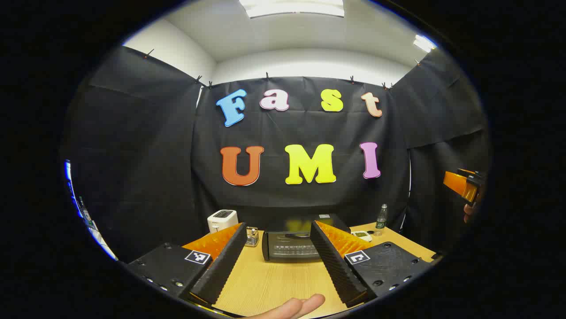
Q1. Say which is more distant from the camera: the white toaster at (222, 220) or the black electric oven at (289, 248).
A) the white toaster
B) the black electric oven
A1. A

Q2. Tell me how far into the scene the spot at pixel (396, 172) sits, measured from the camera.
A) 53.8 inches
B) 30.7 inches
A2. B

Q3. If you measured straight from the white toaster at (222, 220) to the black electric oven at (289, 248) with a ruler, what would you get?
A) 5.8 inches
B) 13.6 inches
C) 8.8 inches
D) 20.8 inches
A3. B

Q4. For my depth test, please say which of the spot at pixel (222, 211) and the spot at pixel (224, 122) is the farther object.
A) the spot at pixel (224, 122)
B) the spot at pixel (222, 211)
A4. A

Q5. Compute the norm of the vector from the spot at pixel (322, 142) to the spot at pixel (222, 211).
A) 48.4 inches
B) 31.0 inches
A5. B

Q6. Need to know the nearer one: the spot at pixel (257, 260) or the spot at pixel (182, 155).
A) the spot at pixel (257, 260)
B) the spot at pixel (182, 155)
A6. A

